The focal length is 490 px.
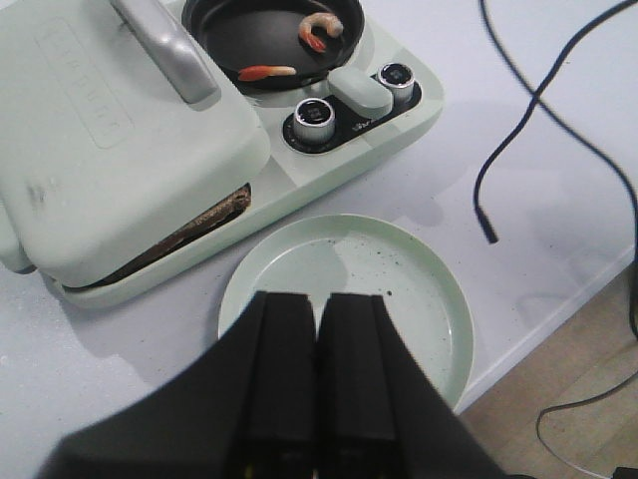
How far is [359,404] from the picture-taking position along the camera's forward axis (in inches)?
2.82

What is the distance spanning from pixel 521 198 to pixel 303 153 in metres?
0.208

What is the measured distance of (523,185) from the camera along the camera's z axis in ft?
1.497

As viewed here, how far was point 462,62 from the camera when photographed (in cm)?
54.3

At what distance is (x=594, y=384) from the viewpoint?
106.3 cm

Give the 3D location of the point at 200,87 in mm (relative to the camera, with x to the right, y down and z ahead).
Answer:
(-75, -84, 313)

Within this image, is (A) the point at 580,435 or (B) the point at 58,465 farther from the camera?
(A) the point at 580,435

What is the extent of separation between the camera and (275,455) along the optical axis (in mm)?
67

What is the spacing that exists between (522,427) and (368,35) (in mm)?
892

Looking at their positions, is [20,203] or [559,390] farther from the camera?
[559,390]

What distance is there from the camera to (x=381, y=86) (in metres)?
0.376

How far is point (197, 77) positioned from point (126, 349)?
0.201 m

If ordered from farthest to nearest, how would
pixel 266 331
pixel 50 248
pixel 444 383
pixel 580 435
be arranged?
pixel 580 435, pixel 444 383, pixel 50 248, pixel 266 331

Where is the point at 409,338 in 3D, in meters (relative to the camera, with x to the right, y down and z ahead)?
(0.067, 0.090, 0.370)

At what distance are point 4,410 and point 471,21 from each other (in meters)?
0.588

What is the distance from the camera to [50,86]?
34.4 cm

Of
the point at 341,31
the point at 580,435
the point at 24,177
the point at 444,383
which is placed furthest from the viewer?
the point at 580,435

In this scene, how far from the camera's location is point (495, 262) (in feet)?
1.353

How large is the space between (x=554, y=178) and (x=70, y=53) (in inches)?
16.52

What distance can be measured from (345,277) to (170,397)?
329 mm

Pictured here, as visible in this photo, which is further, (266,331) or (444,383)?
(444,383)

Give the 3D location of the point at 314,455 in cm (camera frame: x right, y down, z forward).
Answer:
(-0.1, 3.2, 6.7)

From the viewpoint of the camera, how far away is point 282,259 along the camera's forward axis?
39.8 centimetres
